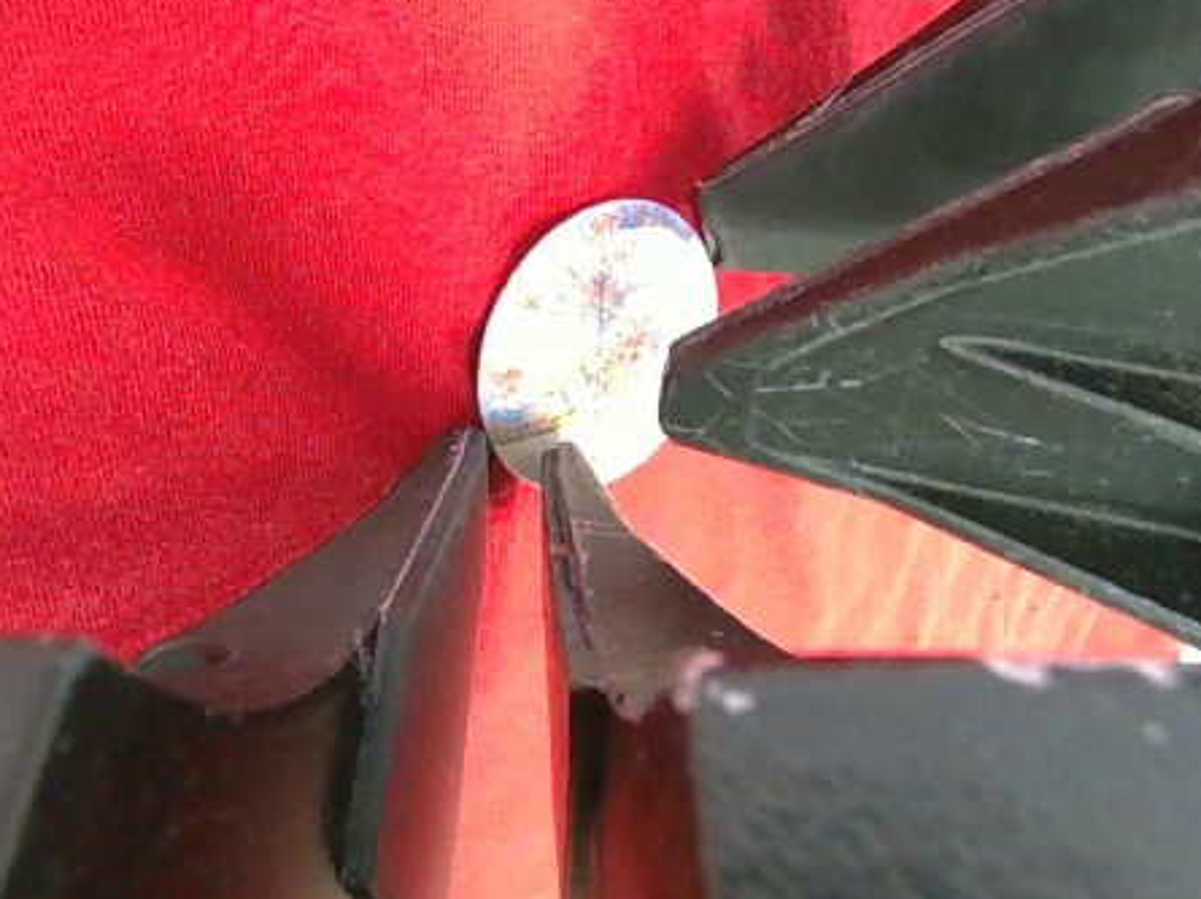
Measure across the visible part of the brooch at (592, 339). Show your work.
Real span ≈ 4.3 cm
Endpoints: (533, 483), (649, 201)
Span in pixels = √((649 - 533)² + (483 - 201)²) = 305 px
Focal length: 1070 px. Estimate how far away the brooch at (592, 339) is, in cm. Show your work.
Depth = focal length · real span / span in pixels = 1070 · 4.3 / 305 = 15.1 cm
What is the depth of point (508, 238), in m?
0.137
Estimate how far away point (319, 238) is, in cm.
12.1
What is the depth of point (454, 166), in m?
0.128
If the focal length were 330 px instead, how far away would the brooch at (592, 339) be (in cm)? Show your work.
Depth = focal length · real span / span in pixels = 330 · 4.3 / 305 = 4.7 cm
